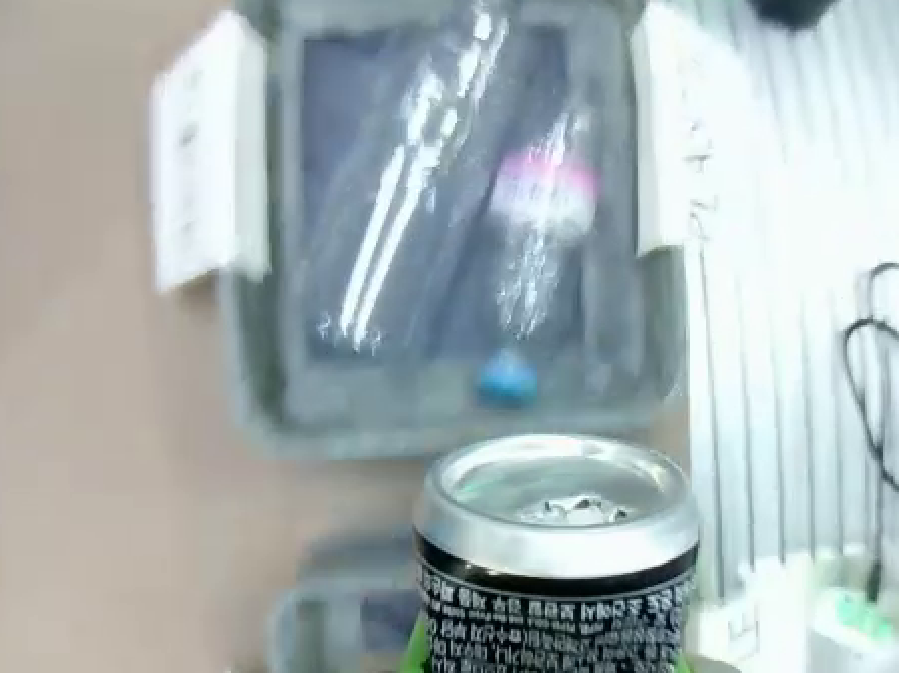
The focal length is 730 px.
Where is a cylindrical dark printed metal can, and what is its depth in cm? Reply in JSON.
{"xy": [554, 631], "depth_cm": 10.2}
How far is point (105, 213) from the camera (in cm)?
40.6
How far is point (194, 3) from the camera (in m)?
0.399
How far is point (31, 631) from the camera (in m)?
0.423
